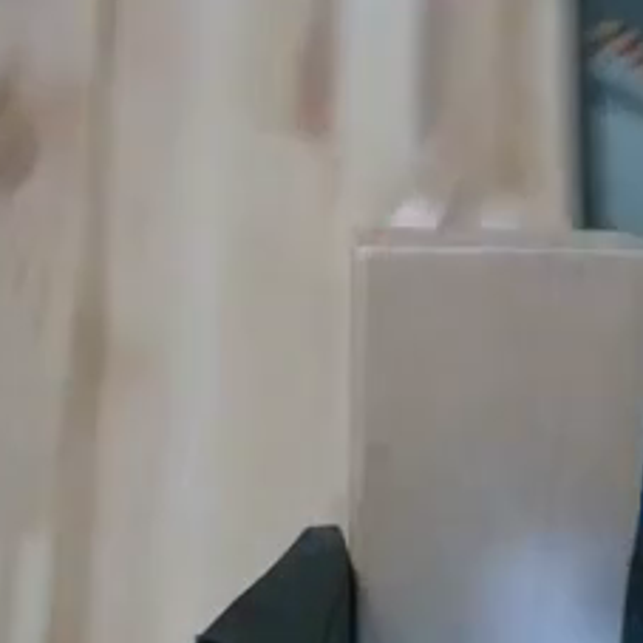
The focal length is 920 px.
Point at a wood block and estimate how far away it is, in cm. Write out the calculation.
Location: (508, 321)
Opposite edges: (353, 506), (636, 512)
Span in the image = √((636 - 353)² + (512 - 506)²) = 283 px
True span ≈ 3.0 cm
Distance = focal length · true span / span in the image = 920 · 3.0 / 283 = 9.8 cm
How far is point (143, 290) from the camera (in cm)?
28.3
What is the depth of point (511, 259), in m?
0.092
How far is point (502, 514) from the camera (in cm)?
9.7
